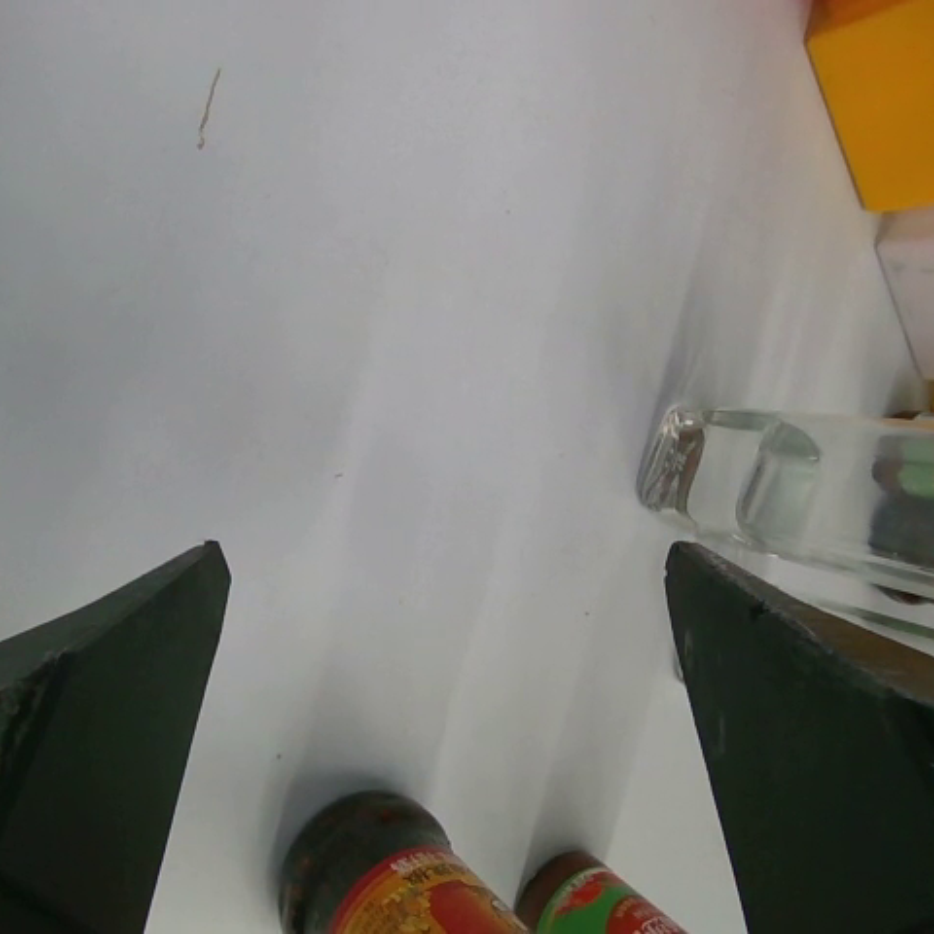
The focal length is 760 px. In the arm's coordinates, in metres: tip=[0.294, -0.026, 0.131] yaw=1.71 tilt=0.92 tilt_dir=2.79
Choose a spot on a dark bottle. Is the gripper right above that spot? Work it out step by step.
Dark bottle: at (374, 866)
Where the gripper would land: (254, 495)
Gap right in the image ≈ 0.025 m
Gap up in the image ≈ -0.121 m
Image right, in the arm's axes = (cos(yaw), sin(yaw)) = (cos(1.71), sin(1.71)) = (-0.139, 0.990)
Image up, in the arm's axes = (-sin(yaw), cos(yaw)) = (-0.990, -0.139)
Move = gap right × image right + gap up × image up = 0.025 × (-0.139, 0.990) + (-0.121) × (-0.990, -0.139) = (0.116, 0.042) m
Goal = tip + move = (0.294, -0.026) + (0.116, 0.042) = (0.410, 0.016) m
Distance to move = √(0.116² + 0.042²) = 0.123 m
Lined up (within 0.02 m)? 0.123 ≥ 0.02, so no
